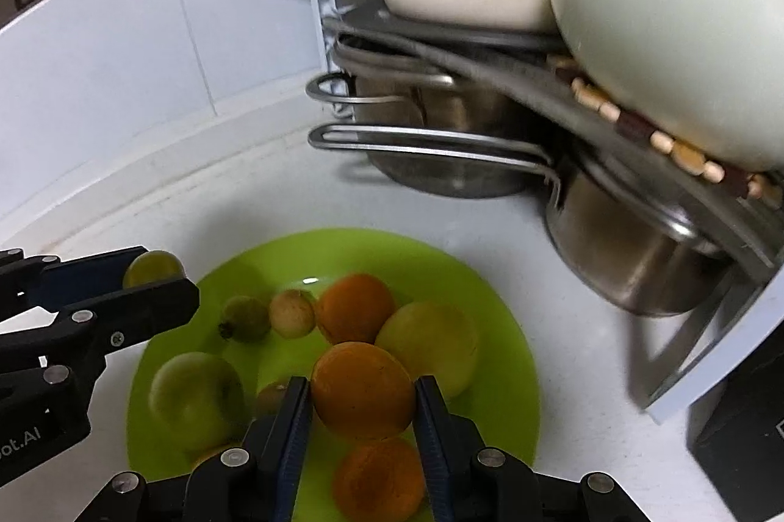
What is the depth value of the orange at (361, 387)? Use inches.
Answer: 4.2
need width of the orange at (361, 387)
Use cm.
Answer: 3.1
